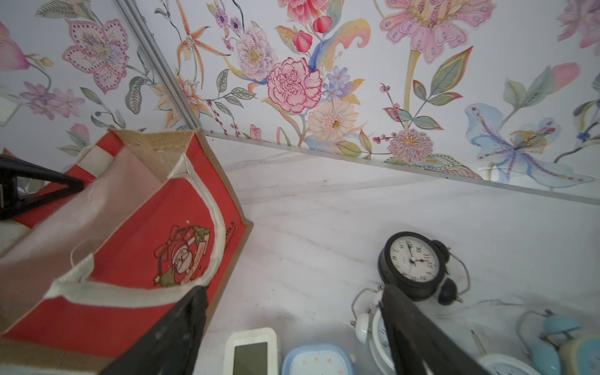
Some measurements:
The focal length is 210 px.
how much distance between gripper fingers and the white digital clock located at [251, 354]
(Unit: centimeters) Roughly is fine. Reply in plain English. Answer: The white digital clock located at [251, 354] lies roughly 24 centimetres from the fingertips.
sideways move needed to align with the black alarm clock located at [411, 263]? (Unit: centimeters) Roughly is fine. Reply in plain English. Answer: The sideways correction needed to align the end effector with the black alarm clock located at [411, 263] is 17 centimetres to the right.
what's the forward distance to the black alarm clock located at [411, 263] from the fingertips along the approach axis
(Unit: centimeters) Roughly is fine. Reply in plain English. Answer: Counting only the direction the gripper points, the black alarm clock located at [411, 263] is ahead of the jaw tips by 17 centimetres.
